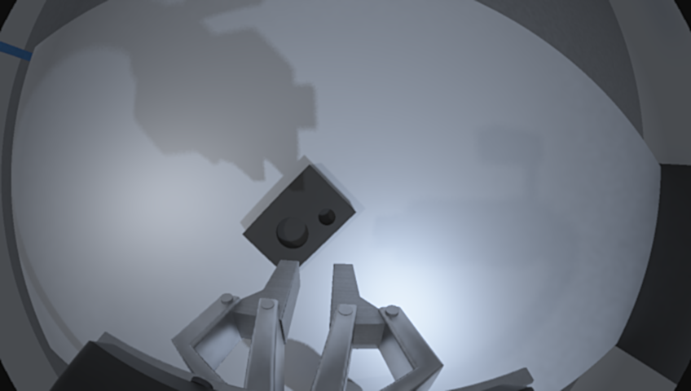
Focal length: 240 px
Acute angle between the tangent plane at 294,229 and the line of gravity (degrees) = 90
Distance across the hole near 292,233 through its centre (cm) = 2
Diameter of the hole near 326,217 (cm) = 1
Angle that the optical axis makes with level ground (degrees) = 82
